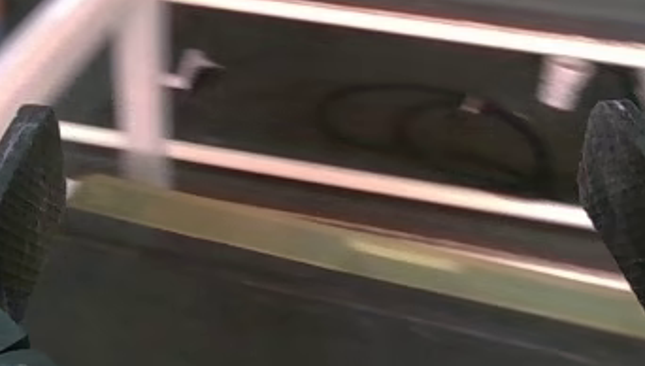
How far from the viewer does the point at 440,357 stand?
0.56 metres

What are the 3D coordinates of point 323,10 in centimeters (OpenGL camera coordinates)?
(0.0, 22.9, -106.9)

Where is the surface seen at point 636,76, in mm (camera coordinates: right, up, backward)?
(609, 211, -1623)

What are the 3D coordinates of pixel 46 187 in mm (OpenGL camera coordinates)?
(-50, -1, -145)

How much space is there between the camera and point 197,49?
1.59m

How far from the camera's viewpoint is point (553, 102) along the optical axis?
61.84 inches

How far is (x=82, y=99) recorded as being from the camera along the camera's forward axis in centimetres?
141.8

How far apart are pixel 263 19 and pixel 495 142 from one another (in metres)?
0.56

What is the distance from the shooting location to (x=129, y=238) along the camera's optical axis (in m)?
0.61

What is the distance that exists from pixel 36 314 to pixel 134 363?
80mm

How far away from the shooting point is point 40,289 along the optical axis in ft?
1.87

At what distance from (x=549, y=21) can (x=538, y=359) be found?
593 mm

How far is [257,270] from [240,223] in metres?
0.05

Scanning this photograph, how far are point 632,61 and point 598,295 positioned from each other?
0.55 metres

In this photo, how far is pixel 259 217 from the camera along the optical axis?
0.64 meters

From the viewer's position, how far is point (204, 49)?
1598mm

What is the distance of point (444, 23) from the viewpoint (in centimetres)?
105.5

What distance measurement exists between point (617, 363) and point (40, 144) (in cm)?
50.8
